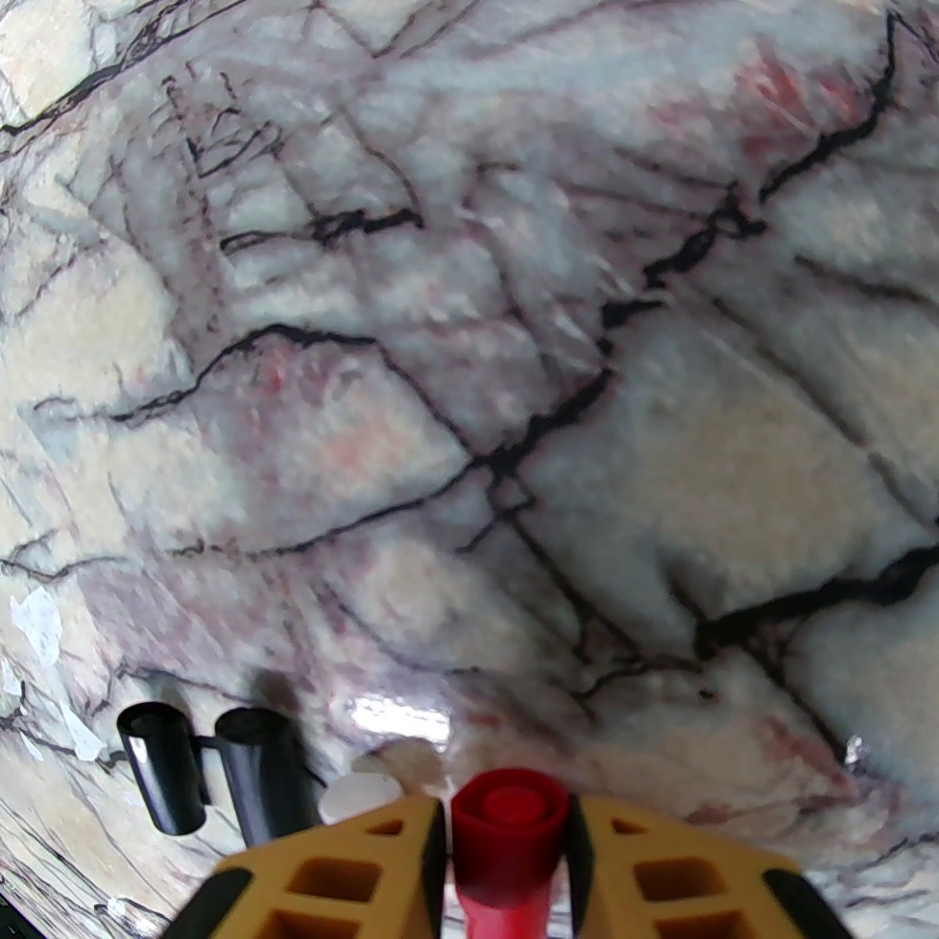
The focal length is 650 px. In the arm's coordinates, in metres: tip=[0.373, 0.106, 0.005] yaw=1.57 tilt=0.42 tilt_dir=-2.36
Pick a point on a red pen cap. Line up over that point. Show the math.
Red pen cap: at (510, 814)
Going straight down, the gripper lands at: (527, 774)
Offset right in the picture ≈ -0.001 m
Offset up in the picture ≈ -0.003 m
Picture right, in the arm's axes = (cos(yaw), sin(yaw)) = (cos(1.57), sin(1.57)) = (0.001, 1.000)
Picture up, in the arm's axes = (-sin(yaw), cos(yaw)) = (-1.000, 0.001)
Move = offset right · picture right + offset up · picture up = -0.001 · (0.001, 1.000) + (-0.003) · (-1.000, 0.001) = (0.003, -0.001) m
Goal = tip + move = (0.373, 0.106) + (0.003, -0.001) = (0.376, 0.105) m
Length of the move = √(0.003² + (-0.001)²) = 0.003 m
Lined up before the move (within 0.02 m)? 0.003 < 0.02, so yes
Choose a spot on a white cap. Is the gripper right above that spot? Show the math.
White cap: at (356, 793)
Going straight down, the gripper lands at: (527, 774)
Offset right in the picture ≈ -0.029 m
Offset up in the picture ≈ -0.010 m
Picture right, in the arm's axes = (cos(yaw), sin(yaw)) = (cos(1.57), sin(1.57)) = (0.001, 1.000)
Picture up, in the arm's axes = (-sin(yaw), cos(yaw)) = (-1.000, 0.001)
Move = offset right · picture right + offset up · picture up = -0.029 · (0.001, 1.000) + (-0.010) · (-1.000, 0.001) = (0.010, -0.029) m
Goal = tip + move = (0.373, 0.106) + (0.010, -0.029) = (0.383, 0.077) m
Length of the move = √(0.010² + (-0.029)²) = 0.031 m
Lined up (within 0.02 m)? 0.031 ≥ 0.02, so no
